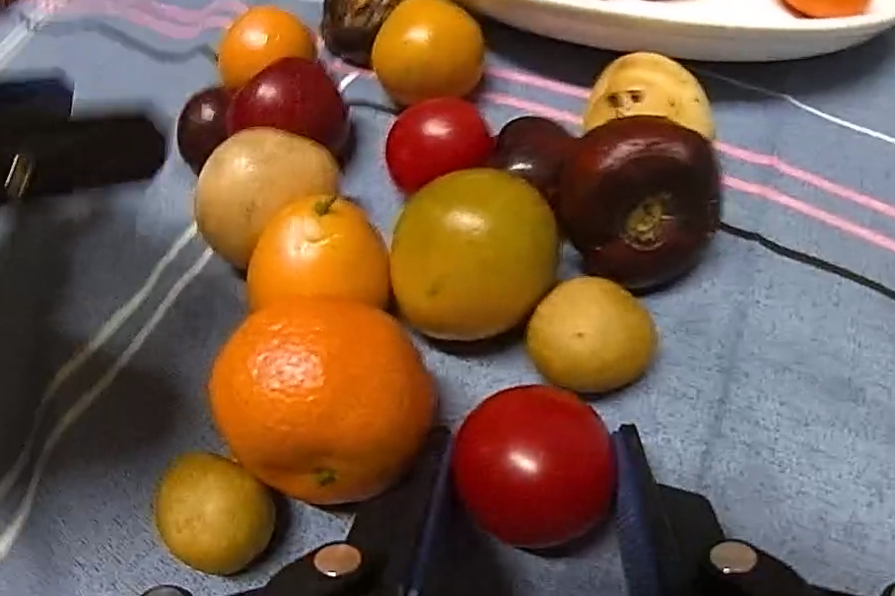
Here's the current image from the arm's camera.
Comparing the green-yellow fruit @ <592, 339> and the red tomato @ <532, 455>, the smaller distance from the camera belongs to the red tomato.
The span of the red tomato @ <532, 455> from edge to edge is 3.0 cm.
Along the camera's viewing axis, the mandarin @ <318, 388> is 9.8 cm out.
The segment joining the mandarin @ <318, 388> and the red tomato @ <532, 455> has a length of 3.9 cm.
